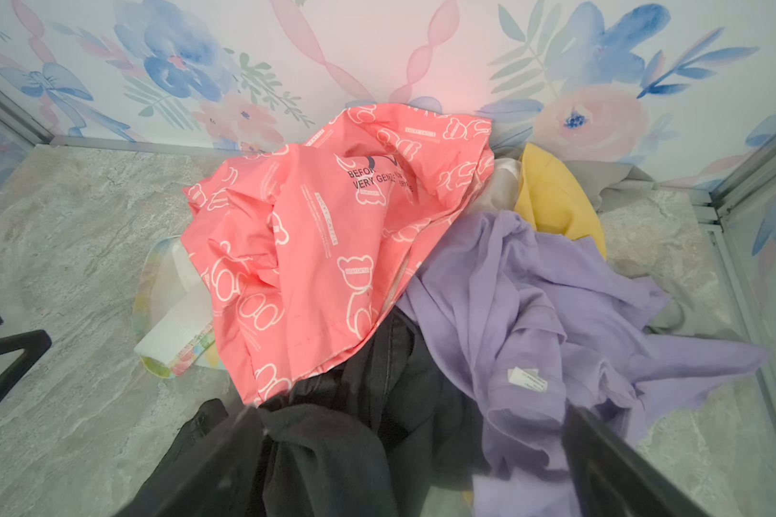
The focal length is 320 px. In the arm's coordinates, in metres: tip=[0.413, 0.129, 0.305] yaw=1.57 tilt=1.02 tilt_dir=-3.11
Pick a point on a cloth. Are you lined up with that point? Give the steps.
Cloth: at (554, 202)
Where the gripper would land if lowered straight down: (419, 442)
Error right in the image: about 0.162 m
Error up in the image: about 0.225 m
Image right, in the arm's axes = (cos(yaw), sin(yaw)) = (cos(1.57), sin(1.57)) = (0.001, 1.000)
Image up, in the arm's axes = (-sin(yaw), cos(yaw)) = (-1.000, 0.001)
Move = error right * image right + error up * image up = 0.162 * (0.001, 1.000) + 0.225 * (-1.000, 0.001) = (-0.225, 0.162) m
Goal = tip + move = (0.413, 0.129) + (-0.225, 0.162) = (0.188, 0.291) m
Distance to move = sqrt((-0.225)^2 + 0.162^2) = 0.277 m
Lined up (within 0.02 m)? 0.277 >= 0.02, so no
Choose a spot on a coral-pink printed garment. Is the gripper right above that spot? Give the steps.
Coral-pink printed garment: at (325, 251)
Where the gripper would land if lowered straight down: (419, 442)
Error right in the image: about -0.070 m
Error up in the image: about 0.117 m
Image right, in the arm's axes = (cos(yaw), sin(yaw)) = (cos(1.57), sin(1.57)) = (0.001, 1.000)
Image up, in the arm's axes = (-sin(yaw), cos(yaw)) = (-1.000, 0.001)
Move = error right * image right + error up * image up = -0.070 * (0.001, 1.000) + 0.117 * (-1.000, 0.001) = (-0.117, -0.070) m
Goal = tip + move = (0.413, 0.129) + (-0.117, -0.070) = (0.296, 0.059) m
Distance to move = sqrt((-0.117)^2 + (-0.070)^2) = 0.136 m
Lined up (within 0.02 m)? 0.136 >= 0.02, so no
